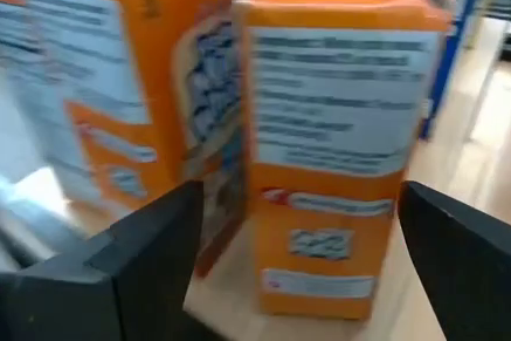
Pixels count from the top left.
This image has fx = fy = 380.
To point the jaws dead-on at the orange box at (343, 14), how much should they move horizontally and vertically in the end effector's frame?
right: 0.4 cm; up: 5.2 cm
